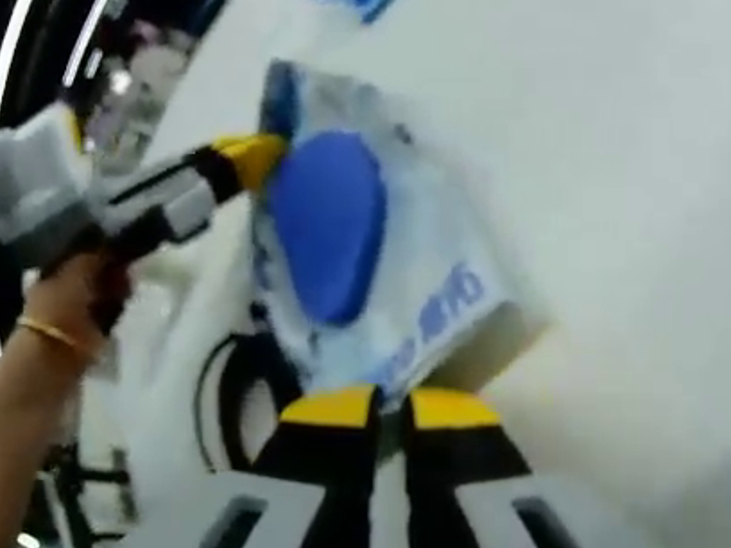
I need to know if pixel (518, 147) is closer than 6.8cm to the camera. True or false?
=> false
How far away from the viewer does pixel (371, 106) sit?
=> Estimated at 16.3cm.
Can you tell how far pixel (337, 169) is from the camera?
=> The camera is 17.4cm from pixel (337, 169).
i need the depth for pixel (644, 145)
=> Around 8.8cm.
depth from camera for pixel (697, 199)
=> About 7.4cm from the camera.
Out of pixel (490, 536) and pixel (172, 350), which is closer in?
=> Pixel (490, 536).
